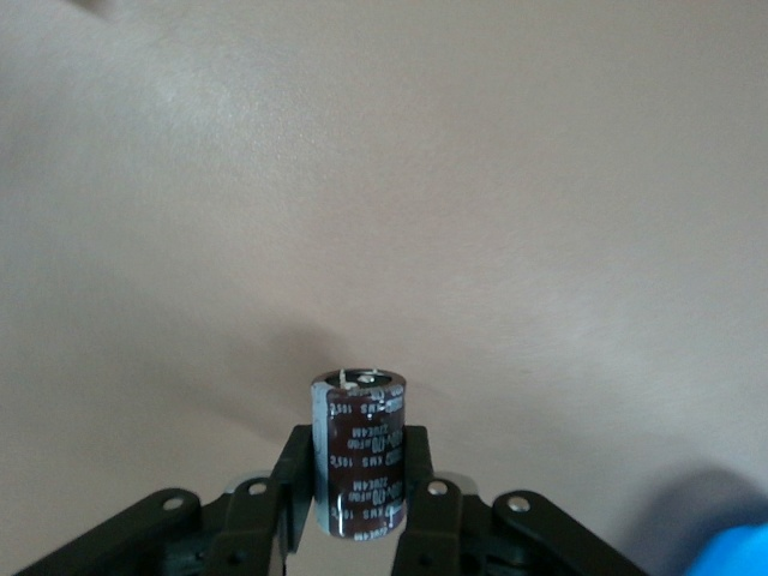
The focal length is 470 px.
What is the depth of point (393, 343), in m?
0.192
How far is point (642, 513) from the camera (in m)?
0.209
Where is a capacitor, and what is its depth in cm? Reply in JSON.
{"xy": [358, 407], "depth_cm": 13.3}
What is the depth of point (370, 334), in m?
0.191
